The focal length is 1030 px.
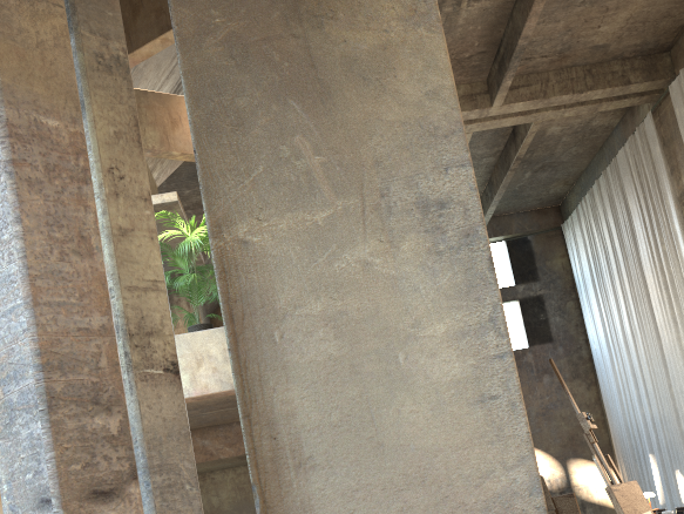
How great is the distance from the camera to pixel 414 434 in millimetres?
3917

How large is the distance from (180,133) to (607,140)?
1553 cm

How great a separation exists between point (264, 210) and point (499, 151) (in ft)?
66.0

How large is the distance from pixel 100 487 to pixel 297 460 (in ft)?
2.95

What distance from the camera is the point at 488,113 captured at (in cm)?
1990

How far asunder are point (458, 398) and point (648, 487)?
871 inches

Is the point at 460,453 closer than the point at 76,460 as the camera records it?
No

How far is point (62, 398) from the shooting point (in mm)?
3214

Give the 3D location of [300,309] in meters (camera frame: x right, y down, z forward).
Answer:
(-0.16, 0.21, 4.04)

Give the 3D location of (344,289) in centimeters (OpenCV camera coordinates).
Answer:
(1, 13, 407)

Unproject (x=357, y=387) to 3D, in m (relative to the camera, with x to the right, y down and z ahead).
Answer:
(0.06, 0.51, 3.96)

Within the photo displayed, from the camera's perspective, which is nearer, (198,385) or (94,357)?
(94,357)

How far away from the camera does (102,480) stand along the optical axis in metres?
3.22

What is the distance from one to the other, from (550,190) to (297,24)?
2374 cm

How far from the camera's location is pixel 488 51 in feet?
61.0

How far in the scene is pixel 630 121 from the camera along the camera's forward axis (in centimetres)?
2261

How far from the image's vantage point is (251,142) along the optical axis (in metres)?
4.22

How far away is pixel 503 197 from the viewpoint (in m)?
27.2

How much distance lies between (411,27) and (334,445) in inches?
69.1

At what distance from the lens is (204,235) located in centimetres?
1310

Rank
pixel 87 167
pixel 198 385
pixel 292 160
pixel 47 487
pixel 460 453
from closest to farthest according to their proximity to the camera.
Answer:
pixel 47 487 < pixel 87 167 < pixel 460 453 < pixel 292 160 < pixel 198 385

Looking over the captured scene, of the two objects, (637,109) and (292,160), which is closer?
(292,160)

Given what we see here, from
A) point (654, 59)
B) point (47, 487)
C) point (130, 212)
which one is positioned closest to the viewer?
point (47, 487)
